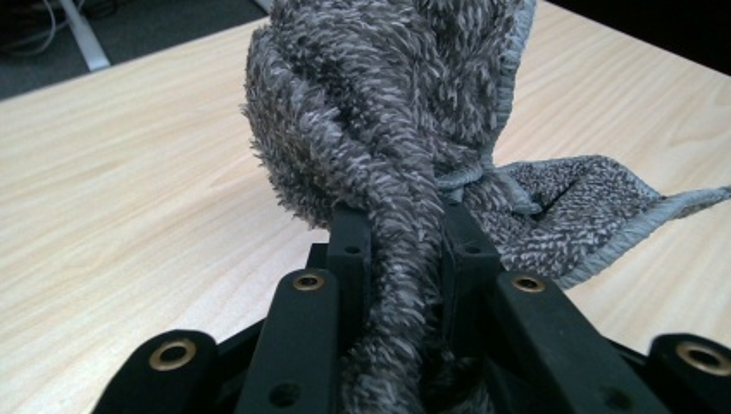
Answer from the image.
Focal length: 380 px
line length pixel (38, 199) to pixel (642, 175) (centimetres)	38.8
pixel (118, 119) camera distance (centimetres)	26.8
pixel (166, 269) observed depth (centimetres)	19.6
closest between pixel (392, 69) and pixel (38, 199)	pixel (392, 69)
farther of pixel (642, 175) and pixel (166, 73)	pixel (166, 73)
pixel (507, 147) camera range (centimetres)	26.8
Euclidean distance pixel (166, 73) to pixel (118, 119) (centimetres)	6.2
